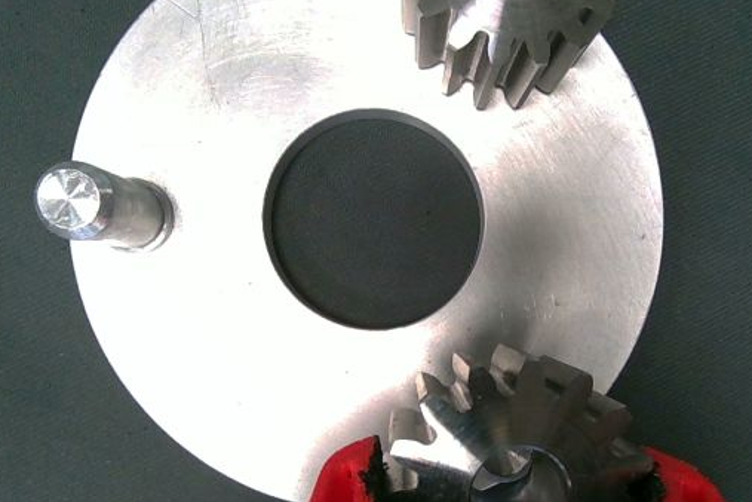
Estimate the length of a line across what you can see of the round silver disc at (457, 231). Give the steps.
Real size ≈ 11.2 cm
Opposite edges: (172, 231), (660, 231)
Size in pixels = 660 - 172 = 488 px
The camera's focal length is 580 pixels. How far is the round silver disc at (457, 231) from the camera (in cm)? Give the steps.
Depth = focal length * real size / size in pixels = 580 * 11.2 / 488 = 13.3 cm
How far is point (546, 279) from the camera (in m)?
0.136
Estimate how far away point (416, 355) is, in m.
0.134
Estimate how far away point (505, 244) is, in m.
0.134
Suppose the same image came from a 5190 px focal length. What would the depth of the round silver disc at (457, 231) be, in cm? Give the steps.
Depth = focal length * real size / size in pixels = 5190 * 11.2 / 488 = 119.1 cm
